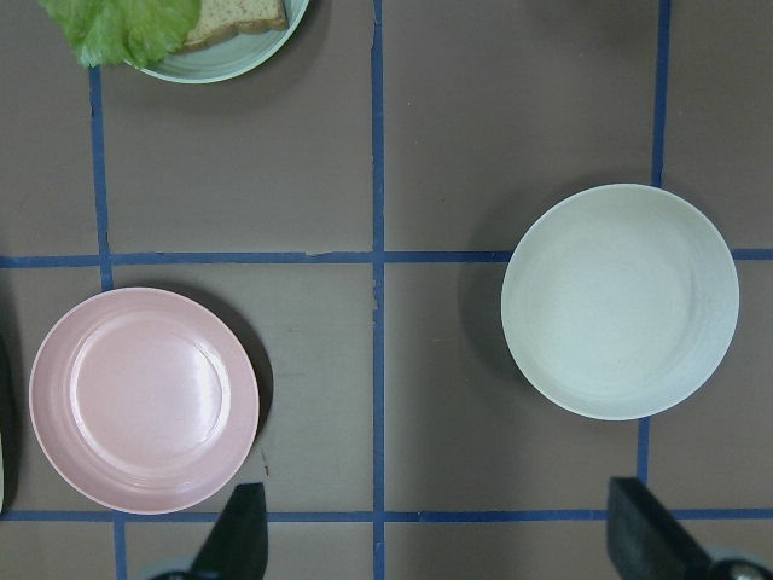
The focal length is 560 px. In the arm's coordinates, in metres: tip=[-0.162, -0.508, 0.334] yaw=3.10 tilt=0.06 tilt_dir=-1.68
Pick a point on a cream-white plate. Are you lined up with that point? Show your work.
Cream-white plate: pixel (621, 284)
Spot straight below the gripper: (405, 337)
Gap right in the image ~ 0.191 m
Gap up in the image ~ 0.044 m
Image right, in the arm's axes = (cos(yaw), sin(yaw)) = (cos(3.10), sin(3.10)) = (-0.999, 0.042)
Image up, in the arm's axes = (-sin(yaw), cos(yaw)) = (-0.042, -0.999)
Move = gap right * image right + gap up * image up = 0.191 * (-0.999, 0.042) + 0.044 * (-0.042, -0.999) = (-0.193, -0.036) m
Goal = tip + move = (-0.162, -0.508) + (-0.193, -0.036) = (-0.355, -0.544) m
Length of the move = sqrt((-0.193)**2 + (-0.036)**2) = 0.196 m
Lined up (within 0.02 m)? 0.196 >= 0.02, so no
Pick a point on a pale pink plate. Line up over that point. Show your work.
Pale pink plate: pixel (143, 387)
Spot straight below the gripper: (405, 337)
Gap right in the image ~ -0.240 m
Gap up in the image ~ -0.041 m
Image right, in the arm's axes = (cos(yaw), sin(yaw)) = (cos(3.10), sin(3.10)) = (-0.999, 0.042)
Image up, in the arm's axes = (-sin(yaw), cos(yaw)) = (-0.042, -0.999)
Move = gap right * image right + gap up * image up = -0.240 * (-0.999, 0.042) + (-0.041) * (-0.042, -0.999) = (0.241, 0.031) m
Goal = tip + move = (-0.162, -0.508) + (0.241, 0.031) = (0.079, -0.477) m
Length of the move = sqrt(0.241**2 + 0.031**2) = 0.243 m
Lined up to begin with (within 0.02 m)? 0.243 >= 0.02, so no
